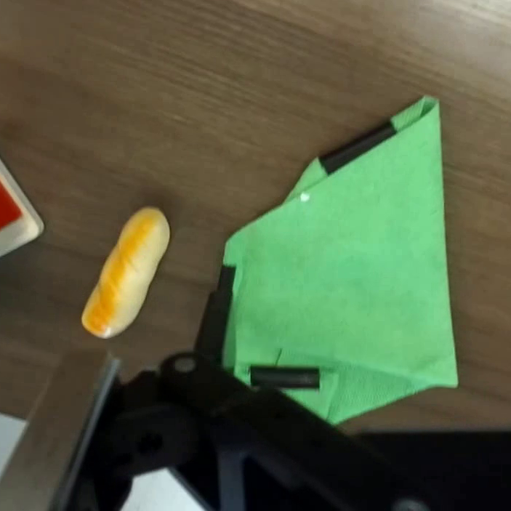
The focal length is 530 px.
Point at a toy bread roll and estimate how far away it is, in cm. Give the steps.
Pixel: (126, 273)
Endpoints: (104, 262), (151, 283)
Span in pixels = √((151 - 104)² + (283 - 262)²) = 51 px
Physical span ≈ 3.4 cm
Depth = focal length × physical span / span in pixels = 530 × 3.4 / 51 = 35.3 cm
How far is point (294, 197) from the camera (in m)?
0.35
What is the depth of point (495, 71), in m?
0.33
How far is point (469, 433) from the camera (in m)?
0.10
